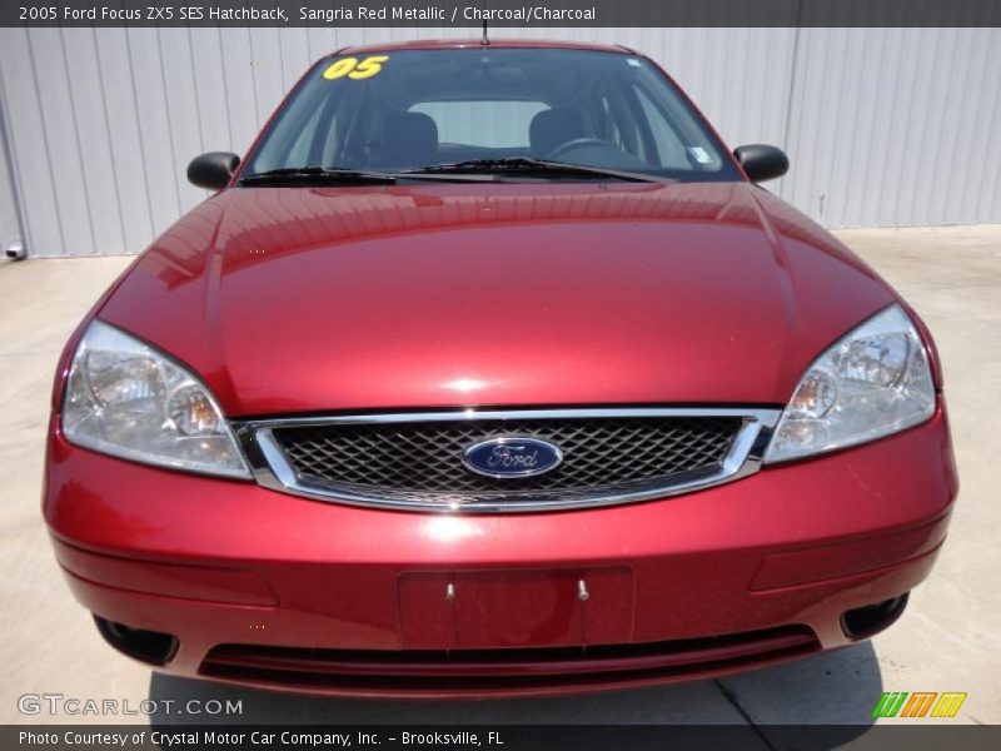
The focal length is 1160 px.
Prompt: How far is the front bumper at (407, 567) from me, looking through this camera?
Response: 1.84 m.

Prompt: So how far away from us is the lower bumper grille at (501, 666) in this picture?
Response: 1.95 m.

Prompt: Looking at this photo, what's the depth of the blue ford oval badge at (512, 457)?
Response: 1.91 m.

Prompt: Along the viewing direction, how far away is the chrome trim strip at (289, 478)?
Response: 1.91 m.

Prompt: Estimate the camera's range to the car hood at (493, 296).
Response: 2.10 m.

